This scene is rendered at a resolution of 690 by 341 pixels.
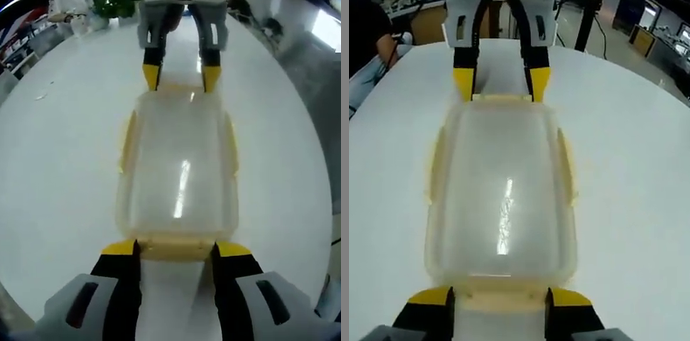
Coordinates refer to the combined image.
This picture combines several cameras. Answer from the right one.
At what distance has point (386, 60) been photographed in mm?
549

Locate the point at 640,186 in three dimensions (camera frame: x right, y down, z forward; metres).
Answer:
(0.131, 0.012, 0.169)

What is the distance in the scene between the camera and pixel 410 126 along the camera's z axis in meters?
0.17

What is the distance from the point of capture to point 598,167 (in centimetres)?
17.2

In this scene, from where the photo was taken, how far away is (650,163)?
0.619ft

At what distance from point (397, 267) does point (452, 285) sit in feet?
0.17

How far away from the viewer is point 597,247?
0.13 metres

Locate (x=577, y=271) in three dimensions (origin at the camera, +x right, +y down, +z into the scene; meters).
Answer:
(0.047, 0.075, 0.121)

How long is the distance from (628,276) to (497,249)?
11.8 centimetres

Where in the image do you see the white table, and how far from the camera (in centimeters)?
[653, 221], 15.1 centimeters

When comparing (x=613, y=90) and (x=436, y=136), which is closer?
(x=436, y=136)

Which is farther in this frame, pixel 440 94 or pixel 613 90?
pixel 613 90

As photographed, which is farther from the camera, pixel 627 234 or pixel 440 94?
pixel 440 94

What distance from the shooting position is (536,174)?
0.15 meters

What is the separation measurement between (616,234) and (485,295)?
0.392ft

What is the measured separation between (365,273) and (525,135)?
19.1cm

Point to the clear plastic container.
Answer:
(502,194)

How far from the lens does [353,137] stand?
164 millimetres

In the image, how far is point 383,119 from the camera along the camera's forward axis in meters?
0.18
